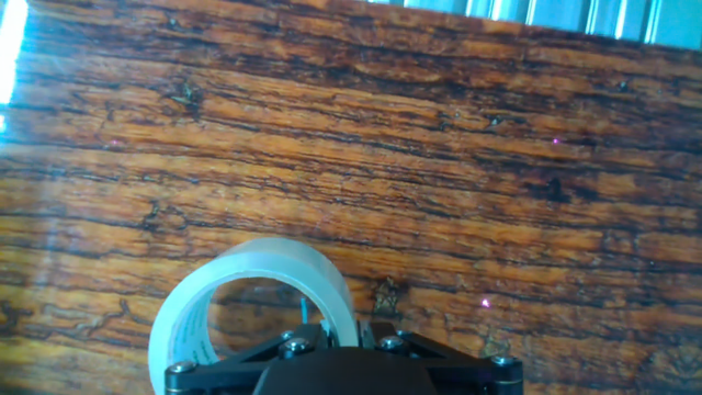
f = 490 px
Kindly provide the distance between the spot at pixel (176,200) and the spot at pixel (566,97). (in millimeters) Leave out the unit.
255
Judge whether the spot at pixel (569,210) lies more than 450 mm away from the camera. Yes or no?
No
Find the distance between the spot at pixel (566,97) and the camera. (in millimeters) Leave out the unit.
316
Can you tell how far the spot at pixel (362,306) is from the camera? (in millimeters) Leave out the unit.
314
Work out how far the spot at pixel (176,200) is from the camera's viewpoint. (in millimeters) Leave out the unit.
311
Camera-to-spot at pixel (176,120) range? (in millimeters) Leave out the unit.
310
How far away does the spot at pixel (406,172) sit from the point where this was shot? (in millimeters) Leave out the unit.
314
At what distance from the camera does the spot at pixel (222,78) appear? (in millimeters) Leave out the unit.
311
